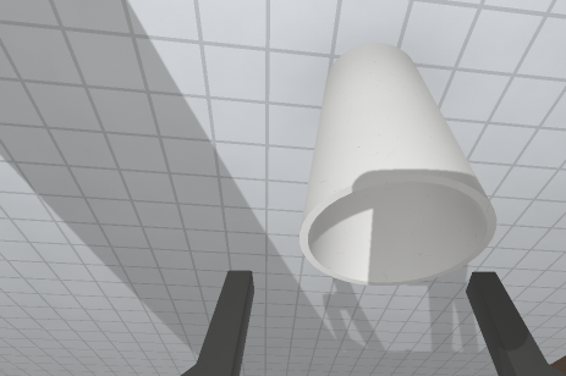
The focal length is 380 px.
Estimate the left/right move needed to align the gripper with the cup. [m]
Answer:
right: 0.008m
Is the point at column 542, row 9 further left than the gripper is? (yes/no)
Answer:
no
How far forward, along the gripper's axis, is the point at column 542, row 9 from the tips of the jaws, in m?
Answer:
approx. 0.099m
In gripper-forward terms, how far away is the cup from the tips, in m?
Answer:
approx. 0.020m
